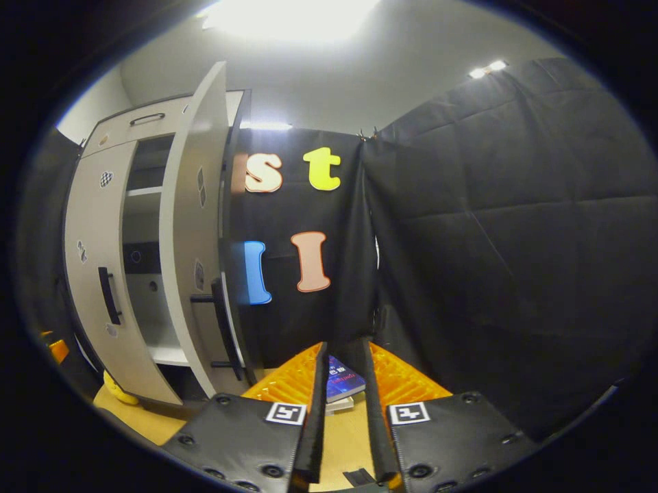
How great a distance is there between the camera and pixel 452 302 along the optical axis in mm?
632

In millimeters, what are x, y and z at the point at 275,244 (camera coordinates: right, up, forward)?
(-242, 9, 977)

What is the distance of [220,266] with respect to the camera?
37.4 cm

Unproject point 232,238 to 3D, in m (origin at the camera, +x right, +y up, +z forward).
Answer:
(-0.192, 0.018, 0.405)

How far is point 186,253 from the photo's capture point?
194mm

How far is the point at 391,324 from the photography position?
0.991 m

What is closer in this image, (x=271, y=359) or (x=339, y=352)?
(x=271, y=359)

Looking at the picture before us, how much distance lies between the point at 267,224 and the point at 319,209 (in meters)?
0.274

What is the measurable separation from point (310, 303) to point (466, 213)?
81.4cm

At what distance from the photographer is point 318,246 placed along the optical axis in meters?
1.063

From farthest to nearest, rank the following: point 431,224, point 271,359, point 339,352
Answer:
point 339,352
point 271,359
point 431,224

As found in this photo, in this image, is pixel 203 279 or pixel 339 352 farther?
pixel 339 352

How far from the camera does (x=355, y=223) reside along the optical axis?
3.724ft

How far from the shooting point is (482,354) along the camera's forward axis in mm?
485

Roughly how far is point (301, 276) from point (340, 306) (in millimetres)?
278

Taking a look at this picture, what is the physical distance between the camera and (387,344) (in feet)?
3.174

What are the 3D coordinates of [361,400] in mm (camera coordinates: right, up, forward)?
(102, -625, 595)

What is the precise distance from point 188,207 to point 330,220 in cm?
92.1

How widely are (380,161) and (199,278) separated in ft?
3.362

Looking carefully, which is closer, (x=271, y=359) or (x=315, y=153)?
(x=271, y=359)

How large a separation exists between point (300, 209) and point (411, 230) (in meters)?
0.527

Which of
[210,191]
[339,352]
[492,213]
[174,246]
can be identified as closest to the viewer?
[174,246]

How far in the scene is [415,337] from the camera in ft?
2.715
